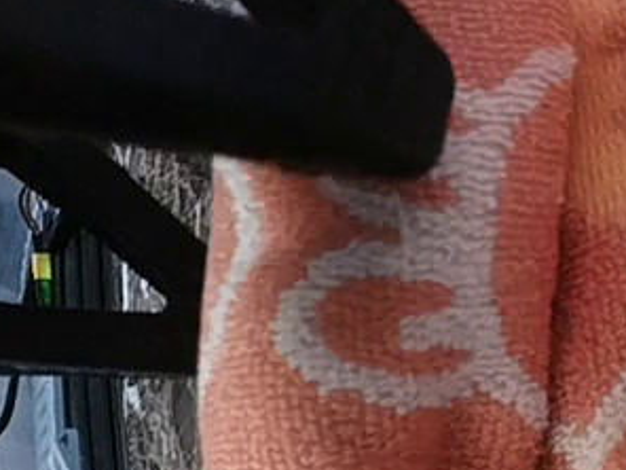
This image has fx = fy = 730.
what depth is the point at (593, 377) at
I need it in centimeters. Leave out the unit. 8.0
How far is the point at (221, 117) from where the picture was taken? I need it in centimeters. Leave out the unit. 6.1
From the camera's point of view, which is nearer: the point at (432, 142) or the point at (102, 250)? point at (432, 142)
Is the gap between the camera and the point at (407, 390) smaller than 3 cm? Reply YES or NO. NO.
